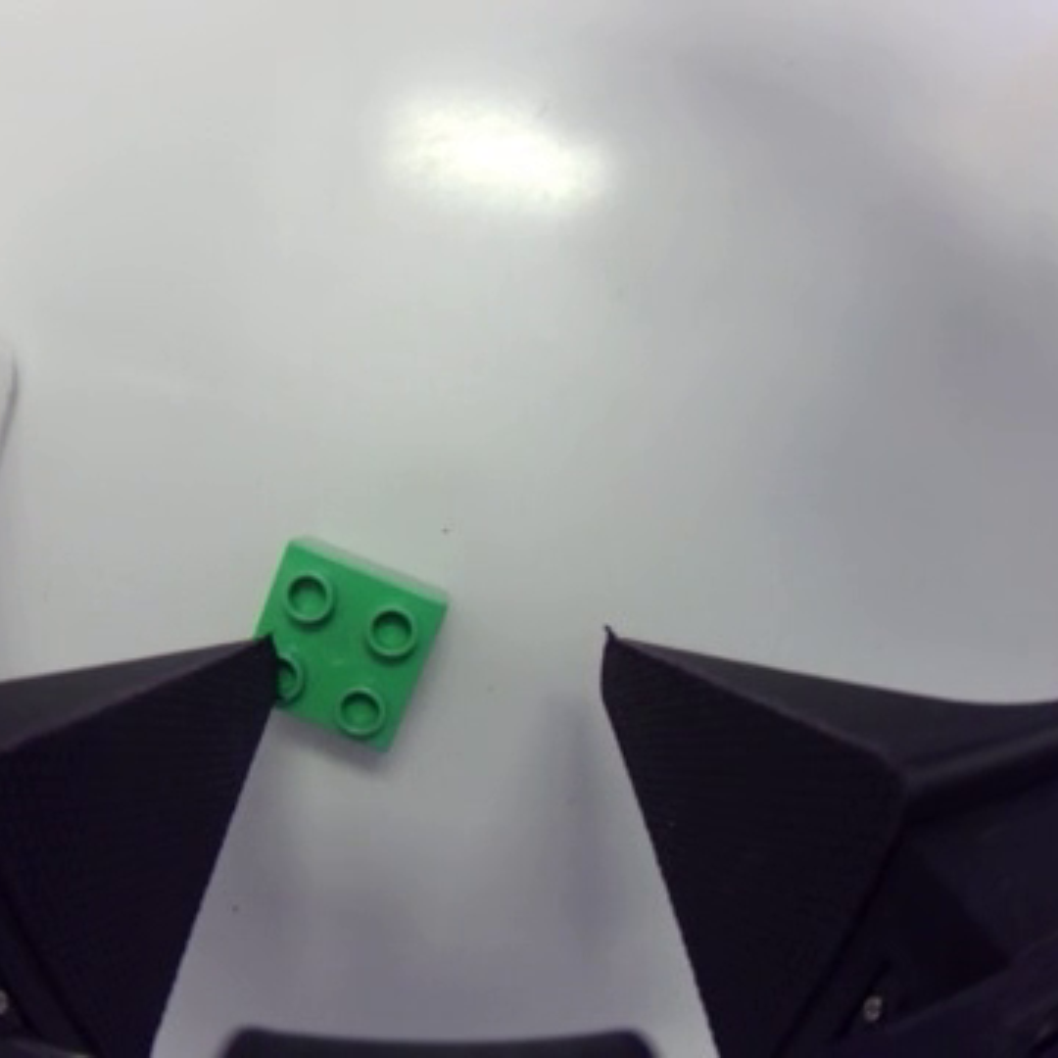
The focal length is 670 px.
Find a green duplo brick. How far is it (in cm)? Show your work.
Location: (354, 639)
Endpoints: (263, 612), (419, 674)
Apparent span = sqrt((419 - 263)^2 + (674 - 612)^2) = 168 px
True span ≈ 3.1 cm
Distance from the camera = focal length * true span / apparent span = 670 * 3.1 / 168 = 12.4 cm
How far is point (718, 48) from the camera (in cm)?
14.4
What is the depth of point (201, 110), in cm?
14.3
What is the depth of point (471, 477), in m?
0.139
